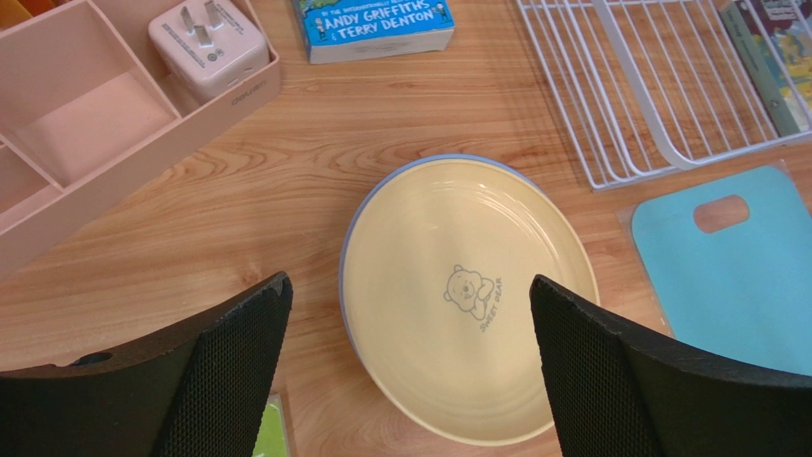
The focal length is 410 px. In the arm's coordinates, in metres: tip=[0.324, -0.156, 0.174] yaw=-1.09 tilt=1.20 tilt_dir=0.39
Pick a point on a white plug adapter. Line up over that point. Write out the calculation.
White plug adapter: at (207, 39)
Where the gripper would land: (355, 326)
Offset right in the image ≈ -0.114 m
Offset up in the image ≈ 0.170 m
Image right, in the arm's axes = (cos(yaw), sin(yaw)) = (cos(-1.09), sin(-1.09)) = (0.462, -0.887)
Image up, in the arm's axes = (-sin(yaw), cos(yaw)) = (0.887, 0.462)
Move = offset right × image right + offset up × image up = -0.114 × (0.462, -0.887) + 0.170 × (0.887, 0.462) = (0.098, 0.180) m
Target = tip + move = (0.324, -0.156) + (0.098, 0.180) = (0.422, 0.024) m
Length of the move = √(0.098² + 0.180²) = 0.205 m
Lined up to begin with (within 0.02 m)? 0.205 ≥ 0.02, so no
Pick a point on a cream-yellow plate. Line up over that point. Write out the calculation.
Cream-yellow plate: at (458, 232)
Where the gripper would land: (355, 326)
Offset right in the image ≈ 0.081 m
Offset up in the image ≈ 0.079 m
Image right, in the arm's axes = (cos(yaw), sin(yaw)) = (cos(-1.09), sin(-1.09)) = (0.462, -0.887)
Image up, in the arm's axes = (-sin(yaw), cos(yaw)) = (0.887, 0.462)
Move = offset right × image right + offset up × image up = 0.081 × (0.462, -0.887) + 0.079 × (0.887, 0.462) = (0.107, -0.035) m
Target = tip + move = (0.324, -0.156) + (0.107, -0.035) = (0.431, -0.191) m
Length of the move = √(0.107² + (-0.035)²) = 0.113 m
Lined up to begin with (within 0.02 m)? 0.113 ≥ 0.02, so no
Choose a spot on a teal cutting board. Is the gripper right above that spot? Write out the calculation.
Teal cutting board: at (731, 273)
Where the gripper would land: (355, 326)
Offset right in the image ≈ 0.378 m
Offset up in the image ≈ 0.066 m
Image right, in the arm's axes = (cos(yaw), sin(yaw)) = (cos(-1.09), sin(-1.09)) = (0.462, -0.887)
Image up, in the arm's axes = (-sin(yaw), cos(yaw)) = (0.887, 0.462)
Move = offset right × image right + offset up × image up = 0.378 × (0.462, -0.887) + 0.066 × (0.887, 0.462) = (0.233, -0.305) m
Target = tip + move = (0.324, -0.156) + (0.233, -0.305) = (0.557, -0.461) m
Length of the move = √(0.233² + (-0.305)²) = 0.384 m
Lined up (within 0.02 m)? 0.384 ≥ 0.02, so no
